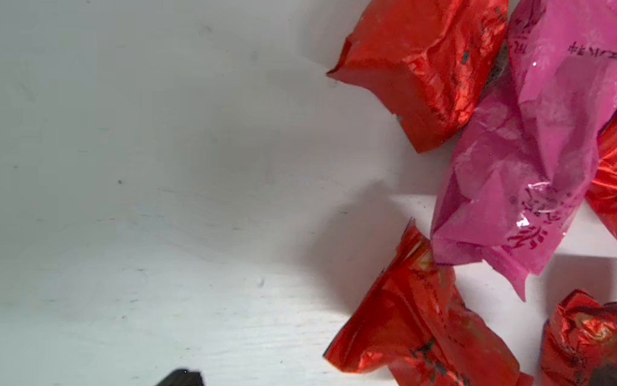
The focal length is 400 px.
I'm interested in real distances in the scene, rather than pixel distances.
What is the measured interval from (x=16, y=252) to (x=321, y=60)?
11.5 centimetres

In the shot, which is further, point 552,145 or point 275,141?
point 275,141

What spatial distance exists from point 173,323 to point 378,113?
0.343ft

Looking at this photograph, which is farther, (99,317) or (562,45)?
(99,317)

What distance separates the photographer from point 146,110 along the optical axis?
15.4 cm

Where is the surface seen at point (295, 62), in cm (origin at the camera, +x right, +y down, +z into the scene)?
(-0.4, -4.7, 15.6)

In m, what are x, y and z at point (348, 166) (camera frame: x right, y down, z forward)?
(0.017, -0.010, 0.163)

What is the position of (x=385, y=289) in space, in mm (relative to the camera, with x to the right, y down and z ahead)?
(28, 32, 144)

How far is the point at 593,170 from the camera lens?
5.07 inches

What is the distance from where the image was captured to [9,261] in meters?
0.156

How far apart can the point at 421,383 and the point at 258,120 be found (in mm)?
111

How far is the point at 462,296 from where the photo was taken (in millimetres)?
176

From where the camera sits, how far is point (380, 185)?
0.543 ft

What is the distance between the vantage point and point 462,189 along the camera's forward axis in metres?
0.138

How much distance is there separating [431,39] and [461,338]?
0.336 ft

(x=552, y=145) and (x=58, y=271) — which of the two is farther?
(x=58, y=271)

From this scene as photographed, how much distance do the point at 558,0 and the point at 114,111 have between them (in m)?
0.163

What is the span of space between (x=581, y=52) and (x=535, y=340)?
0.128 m

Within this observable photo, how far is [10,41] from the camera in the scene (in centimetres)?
14.8

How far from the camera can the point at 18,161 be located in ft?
0.500

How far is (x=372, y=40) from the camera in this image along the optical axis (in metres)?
0.131
